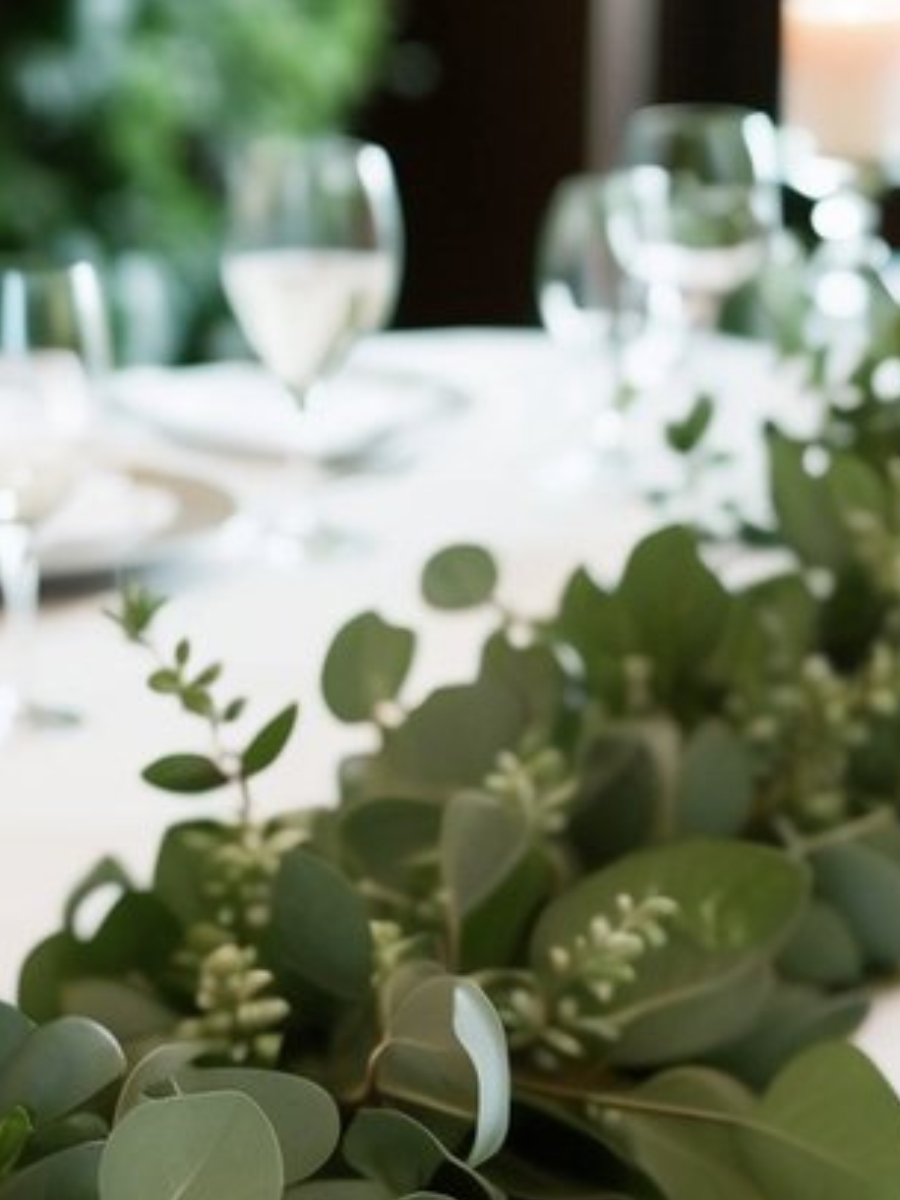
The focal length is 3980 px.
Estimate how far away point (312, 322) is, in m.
2.053
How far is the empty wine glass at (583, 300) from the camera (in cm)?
221.3
